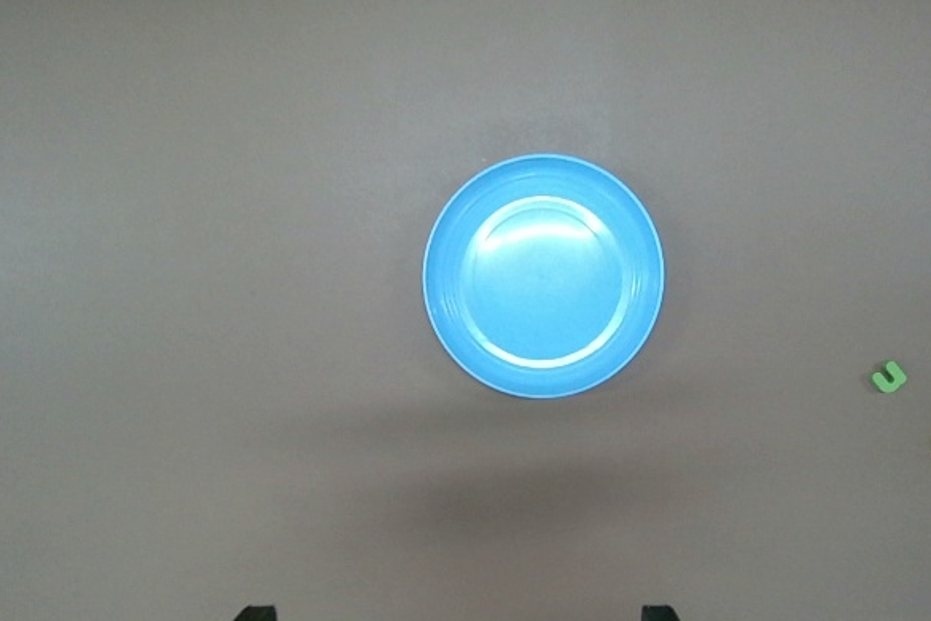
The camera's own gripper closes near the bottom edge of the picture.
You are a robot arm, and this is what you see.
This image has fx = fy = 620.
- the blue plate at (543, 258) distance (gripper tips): 0.396 m
